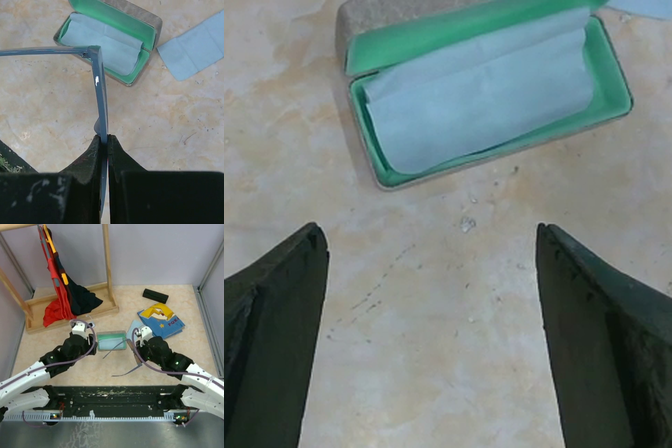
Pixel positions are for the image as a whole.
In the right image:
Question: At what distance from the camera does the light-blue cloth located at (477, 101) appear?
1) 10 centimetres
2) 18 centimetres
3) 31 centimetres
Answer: 3

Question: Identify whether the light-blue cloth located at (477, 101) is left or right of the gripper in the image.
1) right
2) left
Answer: 1

